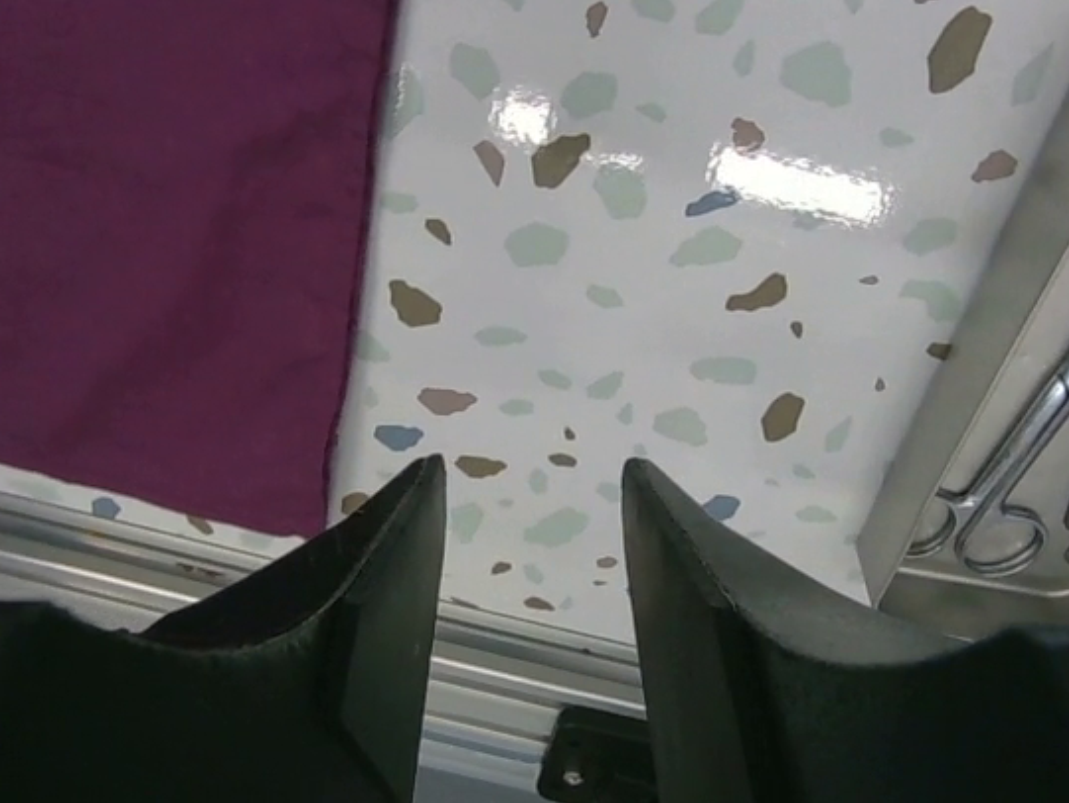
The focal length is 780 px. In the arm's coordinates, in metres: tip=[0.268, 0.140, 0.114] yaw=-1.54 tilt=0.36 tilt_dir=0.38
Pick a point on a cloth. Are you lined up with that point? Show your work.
Cloth: at (139, 76)
Going straight down, the gripper lands at: (579, 263)
Offset right in the picture ≈ -0.126 m
Offset up in the picture ≈ 0.054 m
Picture right, in the arm's axes = (cos(yaw), sin(yaw)) = (cos(-1.54), sin(-1.54)) = (0.031, -1.000)
Picture up, in the arm's axes = (-sin(yaw), cos(yaw)) = (1.000, 0.031)
Move = offset right × picture right + offset up × picture up = -0.126 × (0.031, -1.000) + 0.054 × (1.000, 0.031) = (0.050, 0.128) m
Target = tip + move = (0.268, 0.140) + (0.050, 0.128) = (0.318, 0.268) m
Length of the move = √(0.050² + 0.128²) = 0.137 m
Lined up (within 0.02 m)? 0.137 ≥ 0.02, so no
